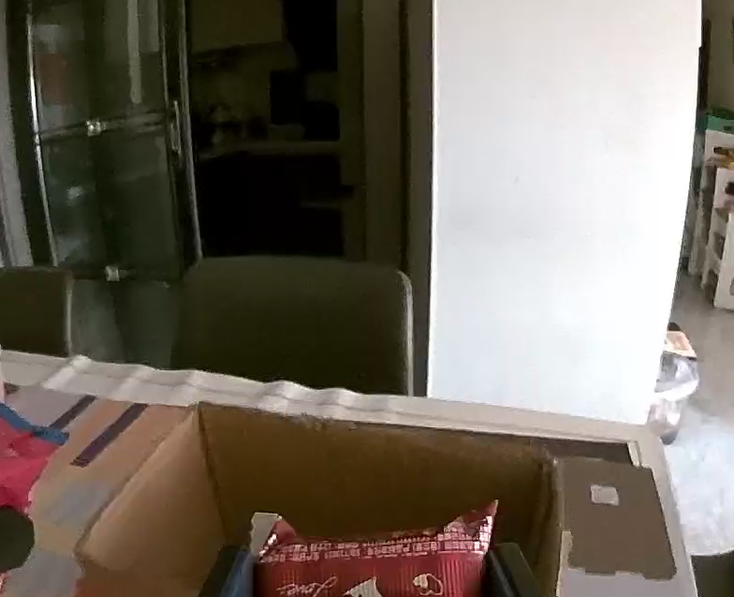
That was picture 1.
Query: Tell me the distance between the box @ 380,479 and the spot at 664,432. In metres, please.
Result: approx. 1.79 m
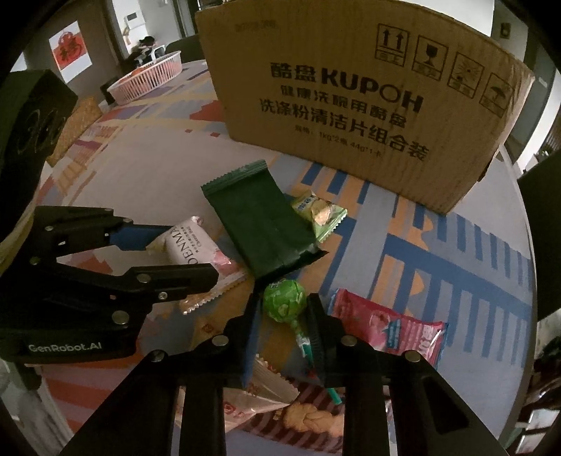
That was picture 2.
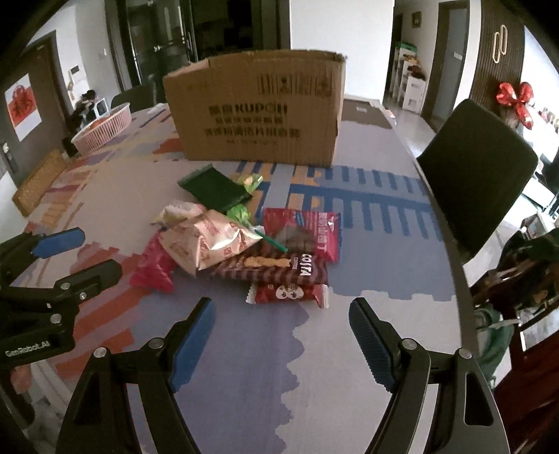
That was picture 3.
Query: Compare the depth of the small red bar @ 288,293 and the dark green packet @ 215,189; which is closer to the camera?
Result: the small red bar
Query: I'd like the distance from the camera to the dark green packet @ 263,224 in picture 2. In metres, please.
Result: approx. 0.14 m
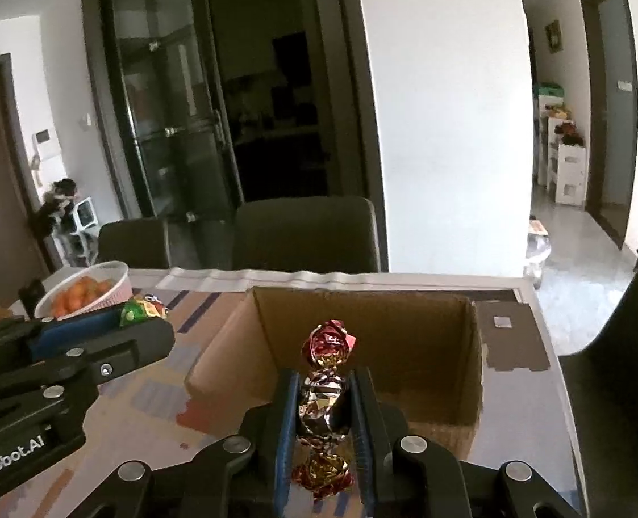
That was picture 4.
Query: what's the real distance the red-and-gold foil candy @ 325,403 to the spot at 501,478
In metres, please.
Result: approx. 0.06 m
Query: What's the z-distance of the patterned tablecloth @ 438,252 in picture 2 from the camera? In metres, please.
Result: approx. 0.14 m
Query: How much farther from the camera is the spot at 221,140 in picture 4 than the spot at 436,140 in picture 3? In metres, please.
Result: 1.06 m
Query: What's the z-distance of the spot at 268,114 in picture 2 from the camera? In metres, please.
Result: approx. 0.16 m
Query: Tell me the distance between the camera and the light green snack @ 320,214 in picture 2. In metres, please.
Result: approx. 0.14 m
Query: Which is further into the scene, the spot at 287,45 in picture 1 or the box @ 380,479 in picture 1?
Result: the spot at 287,45 in picture 1
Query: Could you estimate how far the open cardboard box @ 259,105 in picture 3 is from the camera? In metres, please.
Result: approx. 0.22 m
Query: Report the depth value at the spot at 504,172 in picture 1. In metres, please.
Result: approx. 1.29 m
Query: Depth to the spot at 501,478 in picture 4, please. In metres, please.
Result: approx. 0.06 m
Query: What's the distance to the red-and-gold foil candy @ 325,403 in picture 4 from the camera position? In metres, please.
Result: approx. 0.10 m
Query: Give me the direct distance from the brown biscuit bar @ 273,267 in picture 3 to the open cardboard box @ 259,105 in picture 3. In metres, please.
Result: approx. 0.19 m
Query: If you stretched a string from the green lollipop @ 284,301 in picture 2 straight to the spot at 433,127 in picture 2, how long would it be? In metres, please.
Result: approx. 0.14 m
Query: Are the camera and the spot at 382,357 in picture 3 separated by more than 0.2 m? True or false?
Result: false
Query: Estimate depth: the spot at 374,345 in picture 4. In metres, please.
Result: approx. 0.36 m
